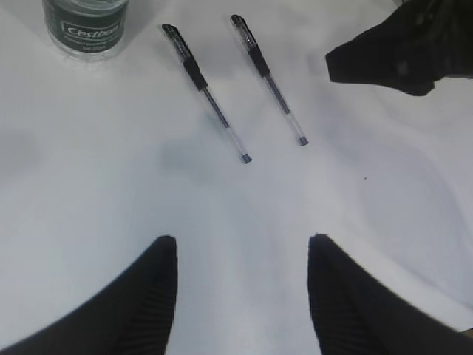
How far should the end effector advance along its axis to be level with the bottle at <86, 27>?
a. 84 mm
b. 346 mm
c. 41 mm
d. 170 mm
d
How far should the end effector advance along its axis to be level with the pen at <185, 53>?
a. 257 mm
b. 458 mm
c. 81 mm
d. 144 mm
a
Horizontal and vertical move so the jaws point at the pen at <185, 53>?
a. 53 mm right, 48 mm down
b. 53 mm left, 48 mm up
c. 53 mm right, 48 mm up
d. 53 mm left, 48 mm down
b
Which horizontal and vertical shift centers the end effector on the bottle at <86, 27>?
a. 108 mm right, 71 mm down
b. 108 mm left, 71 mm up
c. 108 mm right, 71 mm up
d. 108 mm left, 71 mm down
b
